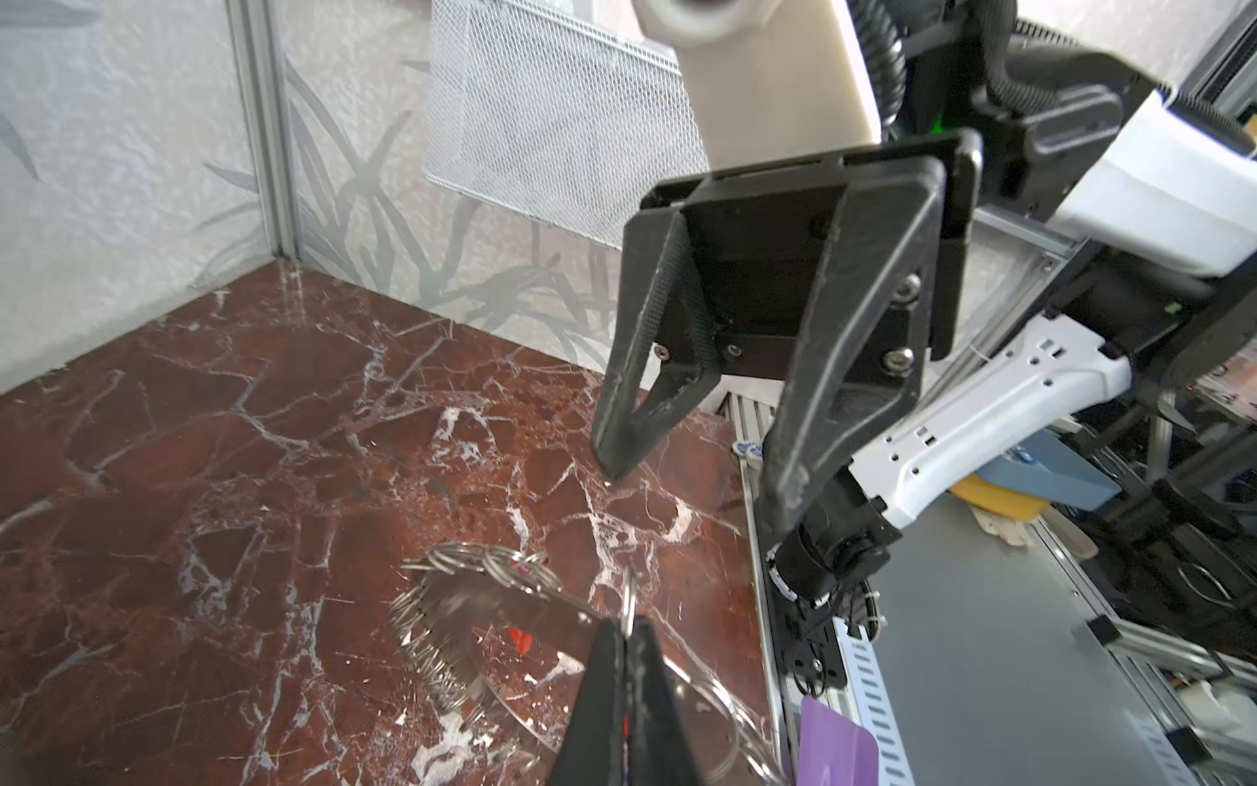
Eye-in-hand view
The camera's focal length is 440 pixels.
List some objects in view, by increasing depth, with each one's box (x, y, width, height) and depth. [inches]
purple plastic object: [797, 697, 83, 89]; 14.3 in
white mesh panel: [426, 0, 282, 248]; 21.2 in

